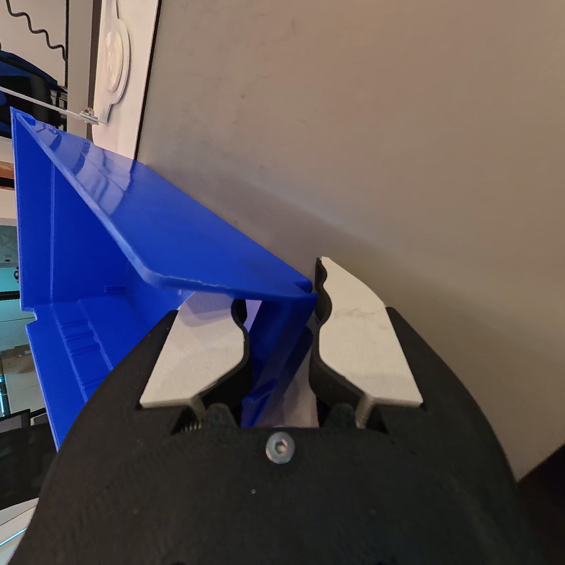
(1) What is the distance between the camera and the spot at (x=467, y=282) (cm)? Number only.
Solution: 10.2
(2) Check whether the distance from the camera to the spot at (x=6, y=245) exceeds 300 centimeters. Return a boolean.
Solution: true
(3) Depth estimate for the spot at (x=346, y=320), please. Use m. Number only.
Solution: 0.086
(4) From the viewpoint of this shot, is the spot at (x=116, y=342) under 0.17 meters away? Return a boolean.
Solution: false
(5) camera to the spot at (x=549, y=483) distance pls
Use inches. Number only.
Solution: 3.6
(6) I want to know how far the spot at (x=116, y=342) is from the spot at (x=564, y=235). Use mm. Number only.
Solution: 355
